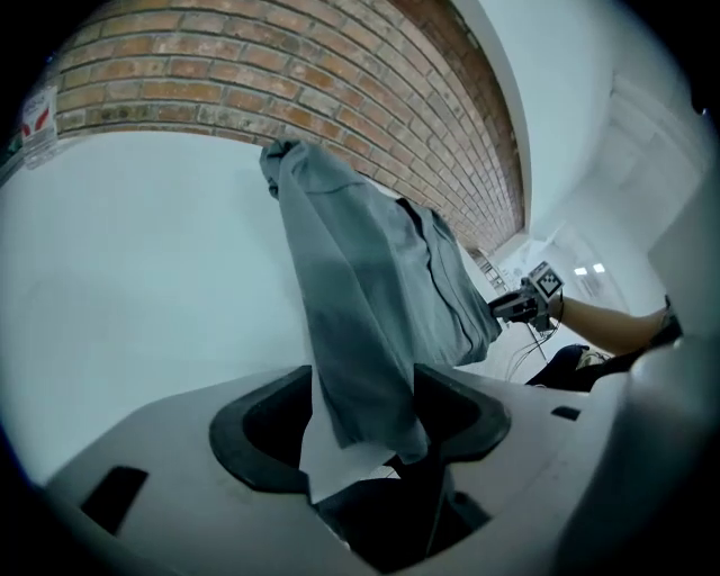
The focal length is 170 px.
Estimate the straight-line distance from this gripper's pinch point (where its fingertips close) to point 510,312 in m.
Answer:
0.409

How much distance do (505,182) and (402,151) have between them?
100.3 cm

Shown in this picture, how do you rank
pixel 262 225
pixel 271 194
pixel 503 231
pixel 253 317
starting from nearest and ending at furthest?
1. pixel 253 317
2. pixel 262 225
3. pixel 271 194
4. pixel 503 231

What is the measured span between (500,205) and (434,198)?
0.878 m

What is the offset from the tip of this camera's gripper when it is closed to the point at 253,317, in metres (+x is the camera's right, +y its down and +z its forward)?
(-0.095, -0.028, 0.009)

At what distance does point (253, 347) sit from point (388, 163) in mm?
732

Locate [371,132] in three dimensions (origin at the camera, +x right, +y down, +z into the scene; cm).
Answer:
(2.5, -51.8, 45.2)

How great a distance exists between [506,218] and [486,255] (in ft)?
1.556

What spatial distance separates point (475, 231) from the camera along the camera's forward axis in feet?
4.564

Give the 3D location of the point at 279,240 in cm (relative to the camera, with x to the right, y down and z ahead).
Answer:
(-9.6, -5.3, 17.7)

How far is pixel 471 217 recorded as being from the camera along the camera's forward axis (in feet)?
3.821

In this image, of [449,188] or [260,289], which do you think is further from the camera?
[449,188]

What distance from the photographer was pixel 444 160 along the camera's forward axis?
2.101 feet

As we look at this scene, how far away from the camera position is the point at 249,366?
0.098 m

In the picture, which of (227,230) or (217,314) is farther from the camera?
(227,230)

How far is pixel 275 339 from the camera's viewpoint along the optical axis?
0.390ft

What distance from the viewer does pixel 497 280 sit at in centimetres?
169.0

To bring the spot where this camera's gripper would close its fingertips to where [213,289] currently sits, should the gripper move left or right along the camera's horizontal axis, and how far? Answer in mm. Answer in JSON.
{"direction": "left", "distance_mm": 129}

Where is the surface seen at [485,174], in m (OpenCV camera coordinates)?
(0.743, -0.685, 0.796)

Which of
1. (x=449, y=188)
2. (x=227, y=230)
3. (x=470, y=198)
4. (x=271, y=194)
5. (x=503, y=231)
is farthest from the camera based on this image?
(x=503, y=231)

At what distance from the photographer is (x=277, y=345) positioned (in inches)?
4.61

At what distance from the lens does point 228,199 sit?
0.549 ft

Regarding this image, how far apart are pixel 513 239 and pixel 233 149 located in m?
3.218

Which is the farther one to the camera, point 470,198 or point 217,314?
point 470,198

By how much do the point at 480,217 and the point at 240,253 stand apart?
1.647 m

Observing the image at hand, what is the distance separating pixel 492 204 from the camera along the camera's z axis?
1.099 m

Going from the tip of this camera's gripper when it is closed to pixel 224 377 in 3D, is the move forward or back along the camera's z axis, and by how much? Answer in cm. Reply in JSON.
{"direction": "back", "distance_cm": 2.6}
